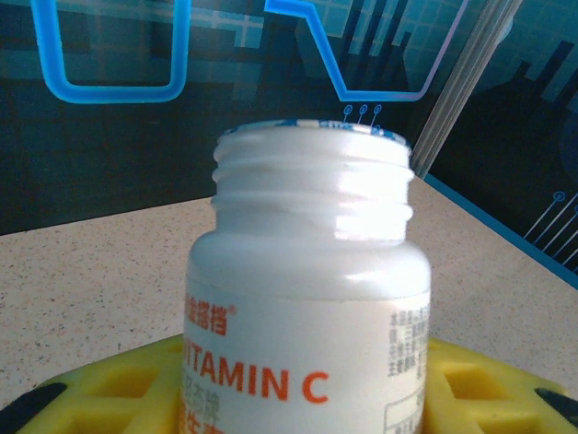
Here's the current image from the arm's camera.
Looking at this photo, what's the depth of the surface at (423, 29)? No need to be exact. Answer: 56 centimetres
Looking at this photo, what's the depth of the surface at (561, 243)? No need to be exact. Answer: 62 centimetres
Quick check: how far is the surface at (537, 368) from the surface at (561, 243)? No need to be exact. Answer: 31 centimetres
Compared with the surface at (491, 259), is the surface at (240, 101) closer to the camera? Answer: Yep
Depth to the surface at (61, 157), please. No need to be exact. Answer: 36 centimetres
the surface at (537, 368) vs the surface at (49, 83), which is further away Answer: The surface at (537, 368)
